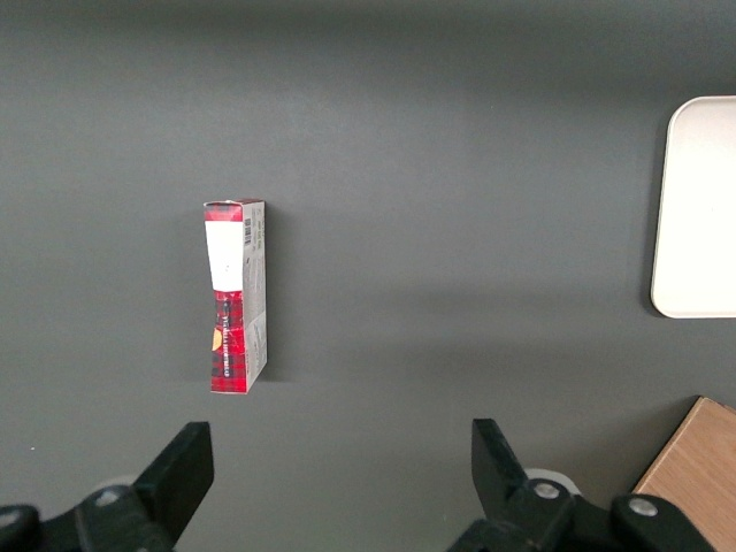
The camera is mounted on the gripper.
**Question:** Checking: how far is the red-and-grey carton from my camera right now, in centimeters? If something is missing from the image, reply 'none'.
**Answer:** Approximately 44.2 centimeters

**Question:** How far away from the viewer does pixel 228,16 sit, in centimeters?
**Answer:** Approximately 48.5 centimeters

